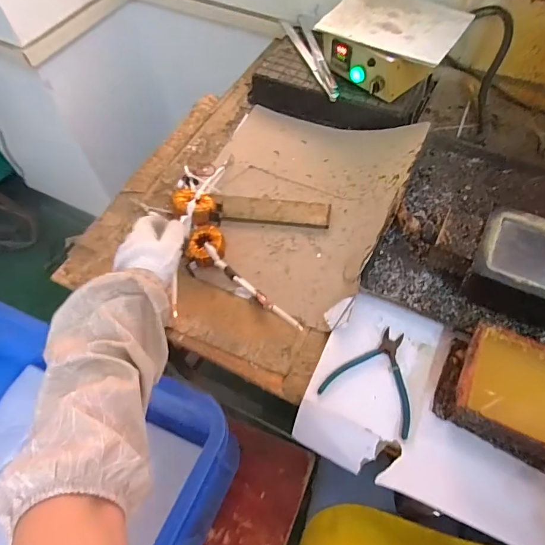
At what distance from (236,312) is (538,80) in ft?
2.666

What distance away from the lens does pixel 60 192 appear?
148.0cm

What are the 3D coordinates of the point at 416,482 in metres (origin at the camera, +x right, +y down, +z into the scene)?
(0.174, 0.253, 0.461)

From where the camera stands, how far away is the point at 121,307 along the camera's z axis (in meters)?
0.406

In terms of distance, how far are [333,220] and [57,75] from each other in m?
0.903

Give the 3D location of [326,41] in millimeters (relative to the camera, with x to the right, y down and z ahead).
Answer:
(110, -462, 814)

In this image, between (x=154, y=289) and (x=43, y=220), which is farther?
(x=43, y=220)

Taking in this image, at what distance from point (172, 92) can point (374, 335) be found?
1156 millimetres

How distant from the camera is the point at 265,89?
2.904ft

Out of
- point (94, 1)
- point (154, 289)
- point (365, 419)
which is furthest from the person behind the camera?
point (94, 1)

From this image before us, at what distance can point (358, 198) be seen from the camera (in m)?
0.736

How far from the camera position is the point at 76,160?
1339mm

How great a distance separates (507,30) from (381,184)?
39.0 cm

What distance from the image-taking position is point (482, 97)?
821mm

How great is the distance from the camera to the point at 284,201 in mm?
734

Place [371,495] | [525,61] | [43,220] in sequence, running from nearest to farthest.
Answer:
[371,495], [525,61], [43,220]

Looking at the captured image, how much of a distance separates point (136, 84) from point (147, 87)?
3.5 cm

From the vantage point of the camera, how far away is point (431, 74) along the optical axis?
2.874ft

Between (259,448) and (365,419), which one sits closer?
(365,419)

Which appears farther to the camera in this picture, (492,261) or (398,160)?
(398,160)

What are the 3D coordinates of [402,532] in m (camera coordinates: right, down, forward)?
(0.178, 0.356, 0.522)

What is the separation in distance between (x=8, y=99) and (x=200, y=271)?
95.6cm

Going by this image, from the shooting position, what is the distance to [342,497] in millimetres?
609
